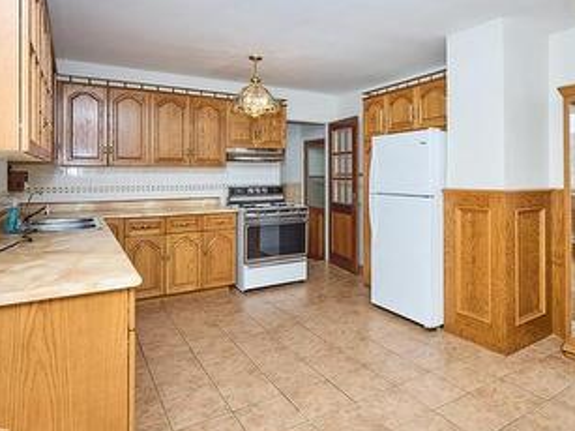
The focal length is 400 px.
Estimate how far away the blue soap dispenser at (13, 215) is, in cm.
247.9
